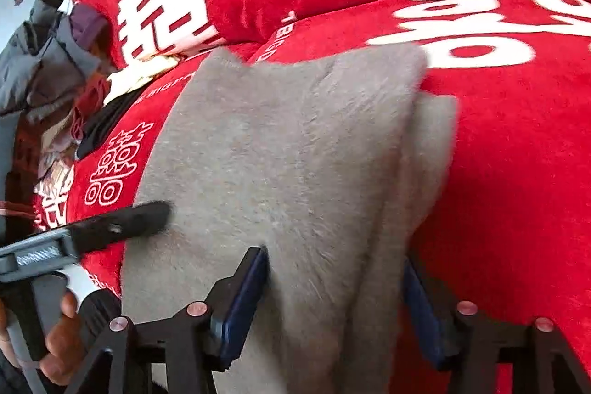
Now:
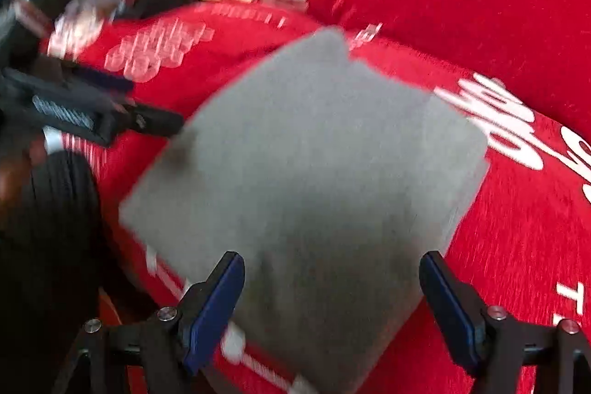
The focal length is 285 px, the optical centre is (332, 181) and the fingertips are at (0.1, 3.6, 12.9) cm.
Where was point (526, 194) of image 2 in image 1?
[524, 103]
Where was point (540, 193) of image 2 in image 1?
[544, 91]
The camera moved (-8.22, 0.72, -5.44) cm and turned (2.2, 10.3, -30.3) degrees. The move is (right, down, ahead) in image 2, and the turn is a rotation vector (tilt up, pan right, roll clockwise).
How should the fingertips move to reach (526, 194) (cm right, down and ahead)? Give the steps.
Same point in image 1: (524, 103)
Lens distortion: too large to triangulate
Depth ≈ 24.2 cm
Right of the camera ≈ 19.8 cm
Down from the camera ≈ 1.3 cm
Offset = (right, down, depth) - fingertips = (19.8, 1.3, 24.2) - (0.1, 3.6, 12.9) = (19.7, -2.3, 11.3) cm
Between the fingers? no
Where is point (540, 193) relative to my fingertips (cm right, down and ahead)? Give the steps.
Same point in image 1: (544, 91)
Lens distortion: too large to triangulate
Depth ≈ 24.6 cm
Right of the camera ≈ 22.4 cm
Down from the camera ≈ 1.3 cm
Offset = (right, down, depth) - fingertips = (22.4, 1.3, 24.6) - (0.1, 3.6, 12.9) = (22.3, -2.3, 11.7) cm
Between the fingers? no
